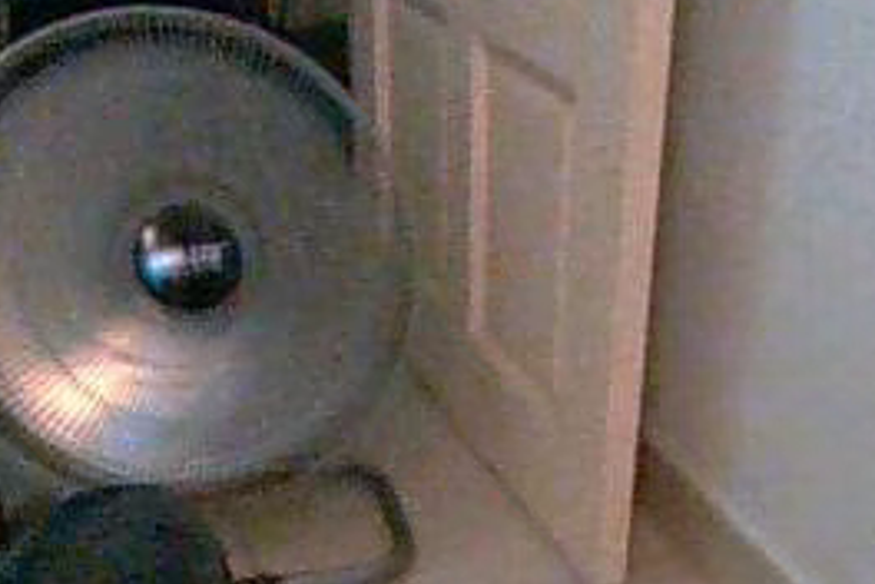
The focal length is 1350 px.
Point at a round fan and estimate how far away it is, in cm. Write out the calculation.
Location: (167, 260)
Endpoints: (118, 10), (223, 483)
Apparent size = √((223 - 118)² + (483 - 10)²) = 485 px
Actual size ≈ 40.5 cm
Distance from the camera = focal length × actual size / apparent size = 1350 × 40.5 / 485 = 112.7 cm
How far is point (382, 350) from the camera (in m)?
1.219
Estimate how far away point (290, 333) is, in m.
1.186
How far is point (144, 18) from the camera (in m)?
1.131
